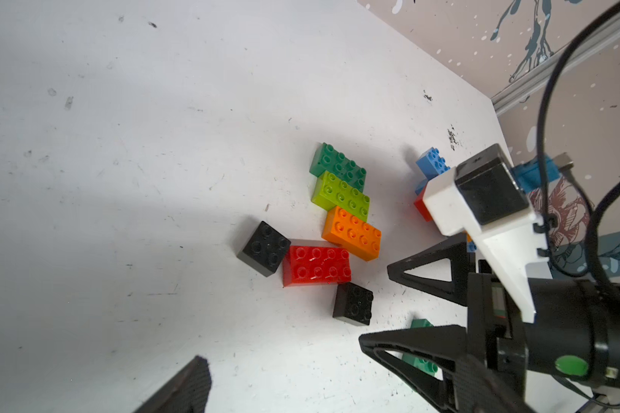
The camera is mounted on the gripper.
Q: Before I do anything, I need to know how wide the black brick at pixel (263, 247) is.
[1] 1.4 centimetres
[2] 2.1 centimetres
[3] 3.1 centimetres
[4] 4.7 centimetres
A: 3
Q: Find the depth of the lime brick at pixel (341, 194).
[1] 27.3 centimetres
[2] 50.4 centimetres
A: 1
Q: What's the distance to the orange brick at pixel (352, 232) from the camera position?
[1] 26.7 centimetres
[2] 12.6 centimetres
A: 1
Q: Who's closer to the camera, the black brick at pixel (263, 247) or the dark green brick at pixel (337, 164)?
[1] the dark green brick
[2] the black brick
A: 2
